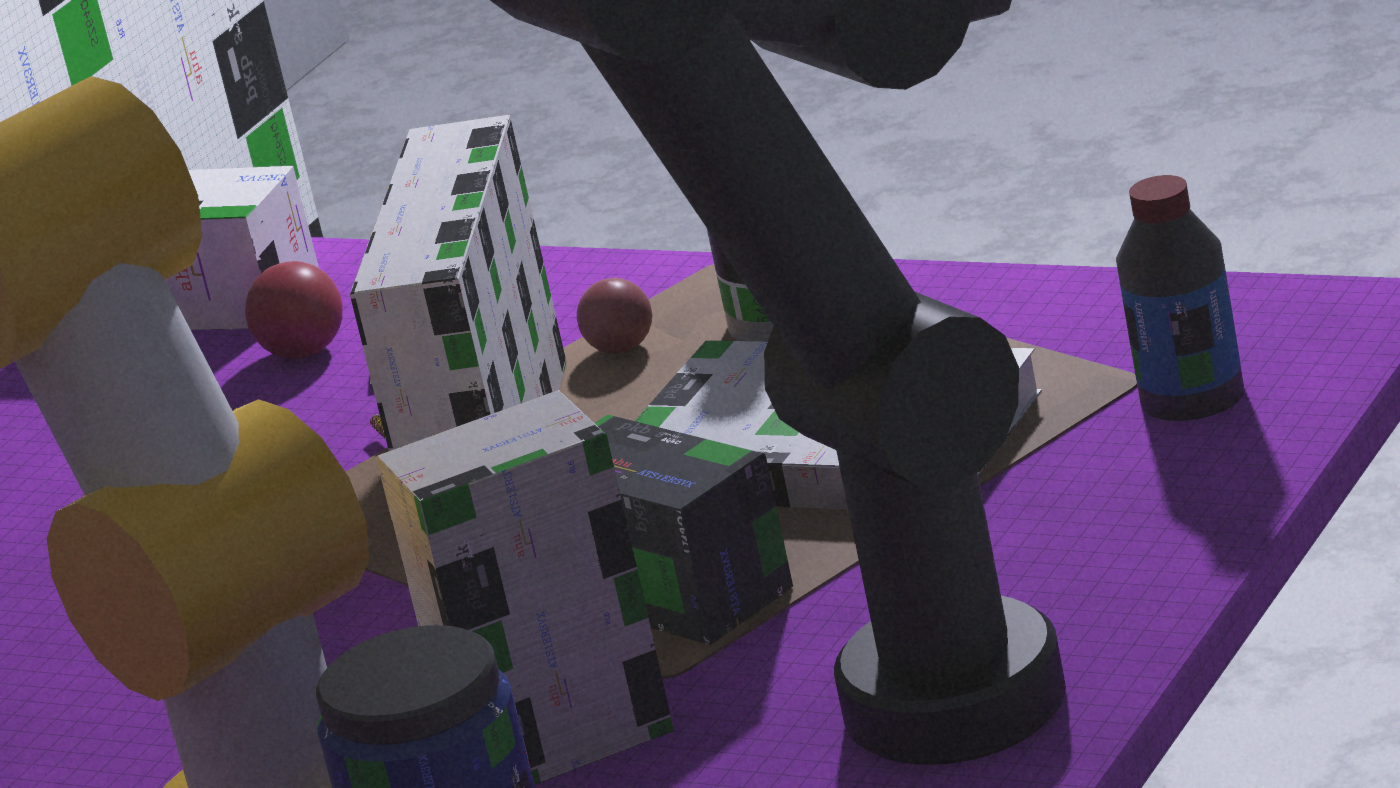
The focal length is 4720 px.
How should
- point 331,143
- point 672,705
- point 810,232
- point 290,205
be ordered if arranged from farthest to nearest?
point 331,143
point 290,205
point 672,705
point 810,232

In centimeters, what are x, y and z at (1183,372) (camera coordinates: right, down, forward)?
(25.1, -1.1, 245.3)

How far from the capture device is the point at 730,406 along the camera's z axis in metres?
2.522

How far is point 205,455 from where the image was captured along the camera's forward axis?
213.5 cm

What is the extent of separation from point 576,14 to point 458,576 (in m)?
0.340

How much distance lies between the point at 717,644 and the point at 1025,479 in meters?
0.203

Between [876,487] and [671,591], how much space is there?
21.3 centimetres

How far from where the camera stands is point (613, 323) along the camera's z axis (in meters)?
2.644

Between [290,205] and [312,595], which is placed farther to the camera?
[290,205]

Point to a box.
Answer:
(455, 285)

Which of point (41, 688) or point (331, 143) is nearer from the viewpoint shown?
point (41, 688)

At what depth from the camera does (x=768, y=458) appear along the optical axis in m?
2.459

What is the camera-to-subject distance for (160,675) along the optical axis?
214.1 cm

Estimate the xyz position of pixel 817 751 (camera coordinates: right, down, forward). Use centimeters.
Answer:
(5.6, 16.9, 223.6)

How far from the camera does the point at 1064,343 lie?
2575mm

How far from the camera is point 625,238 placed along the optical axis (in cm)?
467.5

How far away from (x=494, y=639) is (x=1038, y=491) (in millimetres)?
346

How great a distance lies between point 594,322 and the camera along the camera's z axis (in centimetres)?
264.7
